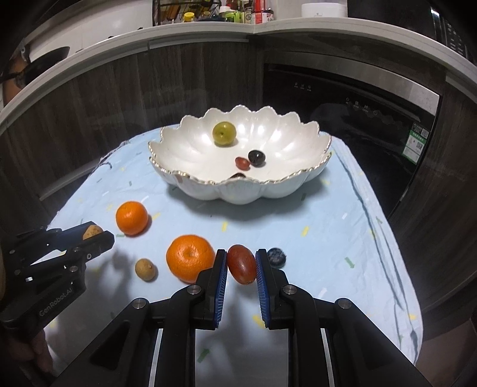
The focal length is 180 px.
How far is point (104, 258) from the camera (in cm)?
17.9
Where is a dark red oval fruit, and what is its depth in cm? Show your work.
Position in the image: (241, 264)
Edge pixels: (240, 244), (242, 284)
Size in pixels = √((242 − 240)² + (284 − 244)²) = 40 px
Physical size ≈ 2.6 cm
Distance = focal length × physical size / size in pixels = 180 × 2.6 / 40 = 11.7 cm
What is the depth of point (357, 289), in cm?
14.6
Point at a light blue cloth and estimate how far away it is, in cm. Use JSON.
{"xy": [328, 238], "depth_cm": 19.7}
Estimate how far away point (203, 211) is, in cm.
23.7
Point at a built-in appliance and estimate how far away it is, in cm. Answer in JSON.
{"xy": [358, 98], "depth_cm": 32.5}
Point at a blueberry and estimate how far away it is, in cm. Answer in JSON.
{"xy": [276, 257], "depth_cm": 17.3}
